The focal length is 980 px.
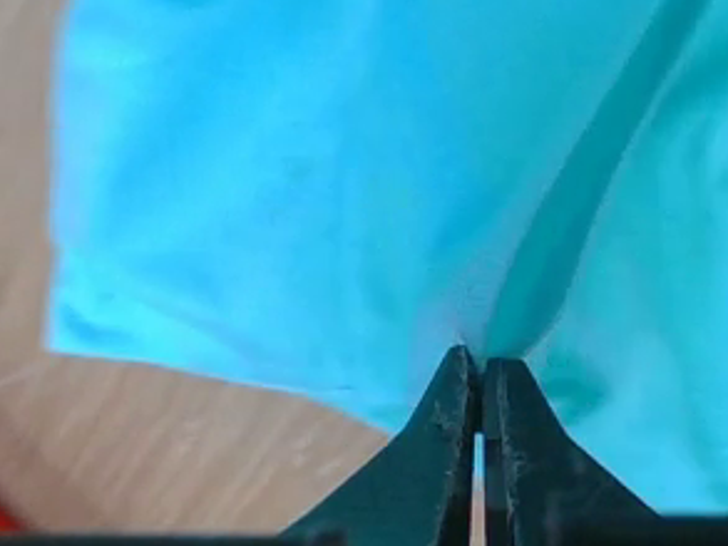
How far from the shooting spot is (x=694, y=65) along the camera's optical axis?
0.641 ft

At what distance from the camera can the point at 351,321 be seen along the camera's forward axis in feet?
0.853

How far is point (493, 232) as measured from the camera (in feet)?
0.741

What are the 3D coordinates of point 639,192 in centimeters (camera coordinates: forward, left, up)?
(20.9, -6.1, 1.8)

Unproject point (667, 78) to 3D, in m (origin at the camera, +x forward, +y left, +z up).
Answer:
(0.198, -0.064, 0.041)

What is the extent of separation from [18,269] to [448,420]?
26.4 cm

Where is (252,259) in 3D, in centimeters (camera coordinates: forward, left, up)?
(26.6, 2.9, 0.4)

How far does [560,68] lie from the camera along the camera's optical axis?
8.17 inches

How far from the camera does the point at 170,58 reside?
0.810 ft

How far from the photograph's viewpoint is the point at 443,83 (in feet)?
0.726

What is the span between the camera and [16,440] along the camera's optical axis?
0.382m

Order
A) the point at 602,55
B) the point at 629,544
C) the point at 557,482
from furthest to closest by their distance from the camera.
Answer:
the point at 602,55, the point at 557,482, the point at 629,544

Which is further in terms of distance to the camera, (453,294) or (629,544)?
(453,294)

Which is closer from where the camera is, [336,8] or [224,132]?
[336,8]

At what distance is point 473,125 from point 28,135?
0.163 metres

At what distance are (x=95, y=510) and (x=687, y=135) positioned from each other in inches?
10.43

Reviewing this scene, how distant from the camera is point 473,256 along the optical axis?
230mm

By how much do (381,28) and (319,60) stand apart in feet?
0.063

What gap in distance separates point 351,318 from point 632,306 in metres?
0.076

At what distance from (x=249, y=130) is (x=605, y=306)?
99 mm

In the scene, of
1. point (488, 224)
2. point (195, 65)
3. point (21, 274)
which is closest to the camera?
point (488, 224)

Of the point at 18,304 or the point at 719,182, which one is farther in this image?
the point at 18,304

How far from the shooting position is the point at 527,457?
0.331 feet
